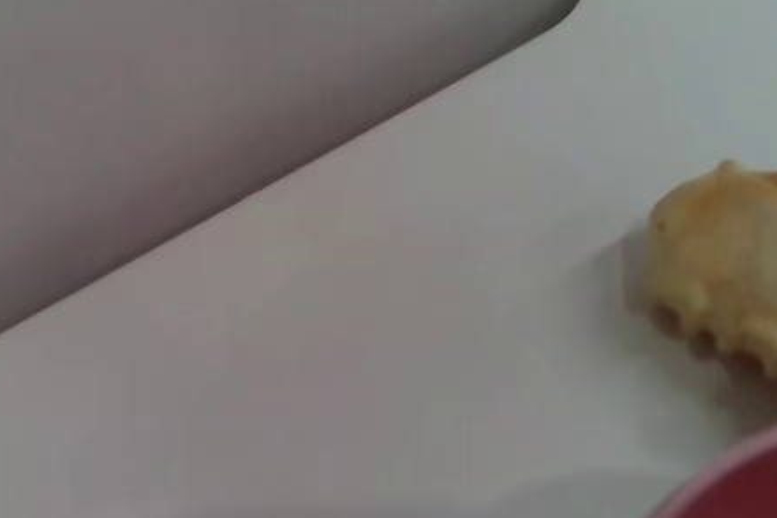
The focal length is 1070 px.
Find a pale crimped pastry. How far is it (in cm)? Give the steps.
Pixel: (749, 275)
Edge pixels: (729, 161), (729, 358)
Size in the image = 358 − 161 = 197 px
Real size ≈ 6.7 cm
Distance = focal length × real size ÷ size in the image = 1070 × 6.7 ÷ 197 = 36.4 cm
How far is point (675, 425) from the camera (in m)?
0.34
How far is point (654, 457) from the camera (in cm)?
33.9
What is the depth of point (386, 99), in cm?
47.7
